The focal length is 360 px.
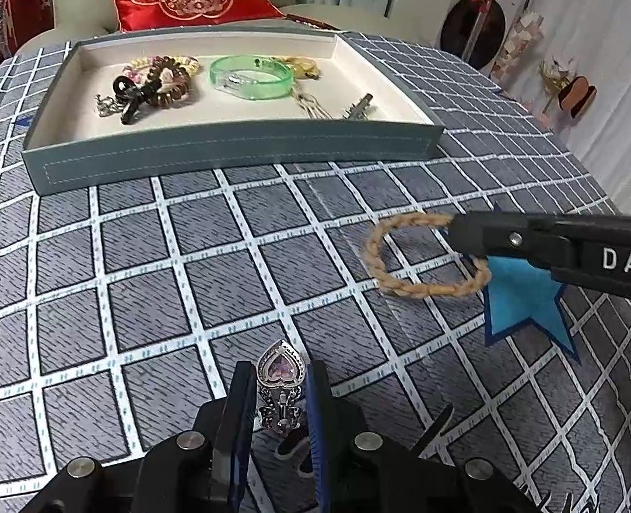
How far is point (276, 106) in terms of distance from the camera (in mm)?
272

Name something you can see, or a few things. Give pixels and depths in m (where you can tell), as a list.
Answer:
- purple heart stone (280, 373): 0.125 m
- bracelet (400, 259)

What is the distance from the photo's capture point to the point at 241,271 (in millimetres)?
171

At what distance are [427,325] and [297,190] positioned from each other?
10.9 cm

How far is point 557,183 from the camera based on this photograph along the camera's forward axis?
0.342 m

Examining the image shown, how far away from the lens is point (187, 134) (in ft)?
0.603

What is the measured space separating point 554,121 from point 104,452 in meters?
2.377

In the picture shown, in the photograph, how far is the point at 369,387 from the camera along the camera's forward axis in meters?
0.148

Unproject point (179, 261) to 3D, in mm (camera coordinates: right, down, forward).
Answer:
(-66, 2, 167)

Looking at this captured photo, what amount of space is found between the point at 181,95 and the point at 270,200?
0.424 feet

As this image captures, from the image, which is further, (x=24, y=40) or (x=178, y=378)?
(x=24, y=40)

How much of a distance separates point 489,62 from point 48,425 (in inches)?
89.39

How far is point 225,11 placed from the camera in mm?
705

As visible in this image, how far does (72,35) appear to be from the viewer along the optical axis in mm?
501

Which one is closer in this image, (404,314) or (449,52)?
(404,314)

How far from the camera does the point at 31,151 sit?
146 millimetres

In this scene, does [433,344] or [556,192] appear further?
[556,192]

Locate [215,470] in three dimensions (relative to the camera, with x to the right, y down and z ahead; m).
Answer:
(-0.021, 0.046, 0.065)
